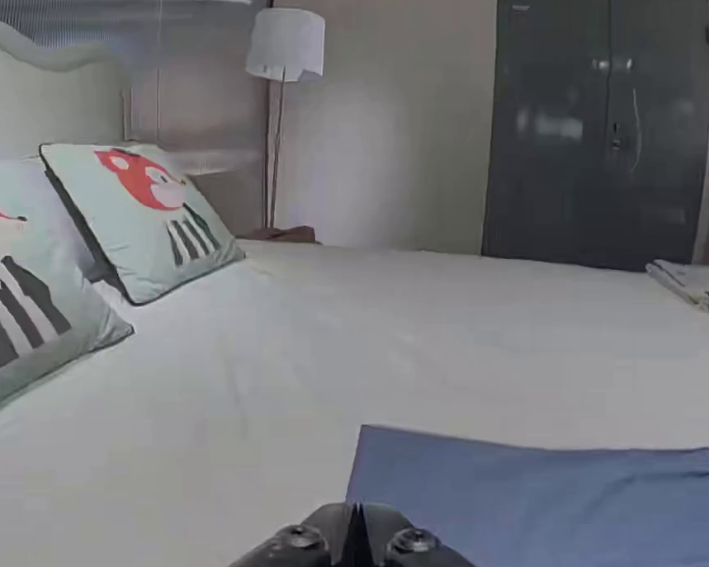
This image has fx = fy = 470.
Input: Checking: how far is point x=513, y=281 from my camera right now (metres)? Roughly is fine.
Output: around 1.1 meters
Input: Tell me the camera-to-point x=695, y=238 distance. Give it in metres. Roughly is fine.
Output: around 2.6 meters
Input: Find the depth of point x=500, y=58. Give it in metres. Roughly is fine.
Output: around 2.5 meters
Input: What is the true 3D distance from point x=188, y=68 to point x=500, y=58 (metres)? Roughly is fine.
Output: around 1.8 meters
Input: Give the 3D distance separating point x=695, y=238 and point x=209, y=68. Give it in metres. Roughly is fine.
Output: around 3.1 meters
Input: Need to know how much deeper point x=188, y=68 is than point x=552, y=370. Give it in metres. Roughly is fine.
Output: around 1.2 meters
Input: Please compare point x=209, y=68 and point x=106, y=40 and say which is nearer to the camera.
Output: point x=106, y=40
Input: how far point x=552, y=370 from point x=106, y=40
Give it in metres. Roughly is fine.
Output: around 1.6 meters
